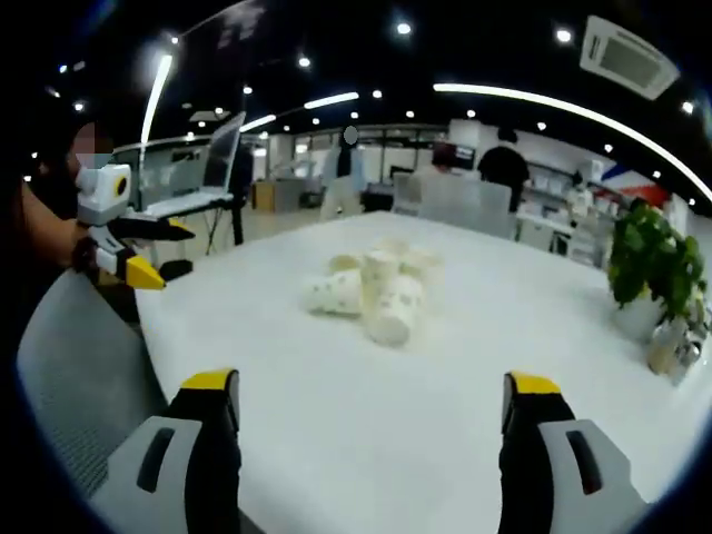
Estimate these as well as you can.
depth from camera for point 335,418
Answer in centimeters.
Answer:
Estimated at 19.2 centimeters.
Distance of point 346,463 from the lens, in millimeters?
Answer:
Roughly 148 millimeters.
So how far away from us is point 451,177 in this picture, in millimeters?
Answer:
Its depth is about 1084 millimeters.
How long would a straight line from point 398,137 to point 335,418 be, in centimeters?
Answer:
Around 610.0 centimeters.
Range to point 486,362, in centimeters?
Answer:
Depth: 27.0 centimeters.
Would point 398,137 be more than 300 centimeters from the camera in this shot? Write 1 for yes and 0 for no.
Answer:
1
